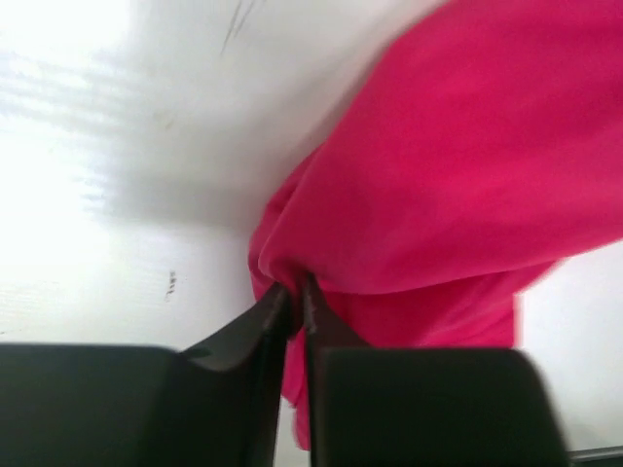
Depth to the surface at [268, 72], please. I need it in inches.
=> The surface at [268, 72] lies at roughly 5.4 inches from the camera.
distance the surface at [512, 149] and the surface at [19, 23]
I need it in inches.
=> The direct distance between the surface at [512, 149] and the surface at [19, 23] works out to 7.2 inches.
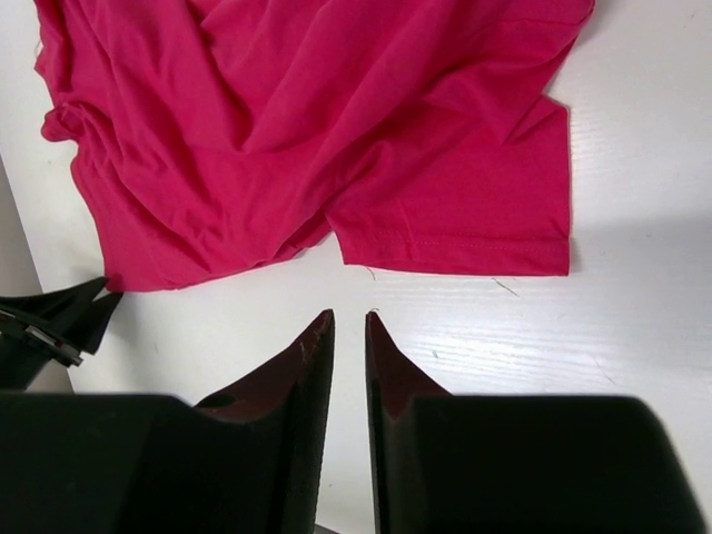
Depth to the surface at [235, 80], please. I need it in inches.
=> The surface at [235, 80] lies at roughly 12.8 inches from the camera.
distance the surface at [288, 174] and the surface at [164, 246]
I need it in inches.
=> The direct distance between the surface at [288, 174] and the surface at [164, 246] works out to 6.8 inches.
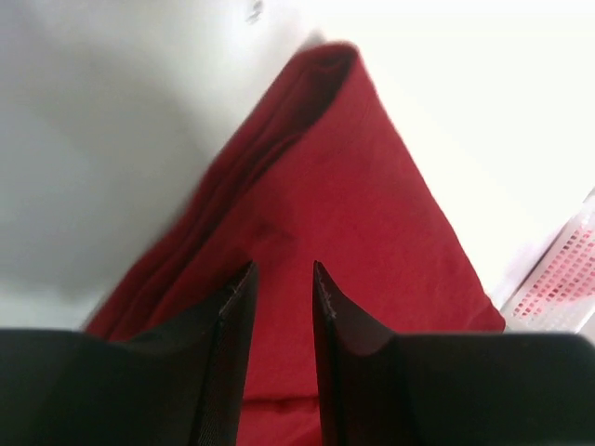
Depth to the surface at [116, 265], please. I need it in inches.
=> The surface at [116, 265] lies at roughly 4.6 inches from the camera.
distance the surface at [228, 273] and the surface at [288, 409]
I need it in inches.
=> The direct distance between the surface at [228, 273] and the surface at [288, 409] works out to 5.4 inches.
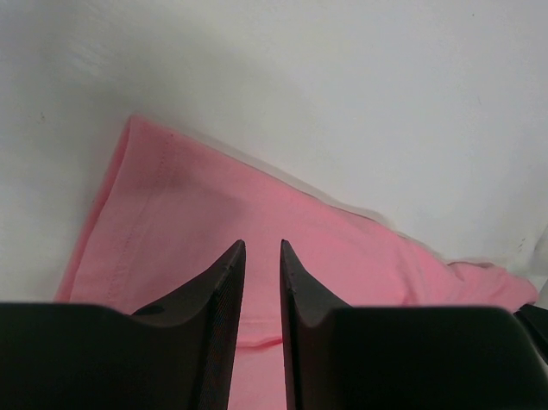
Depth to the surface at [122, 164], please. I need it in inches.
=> The surface at [122, 164] lies at roughly 6.1 inches from the camera.
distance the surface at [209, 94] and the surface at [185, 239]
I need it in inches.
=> The direct distance between the surface at [209, 94] and the surface at [185, 239] works out to 3.1 inches.
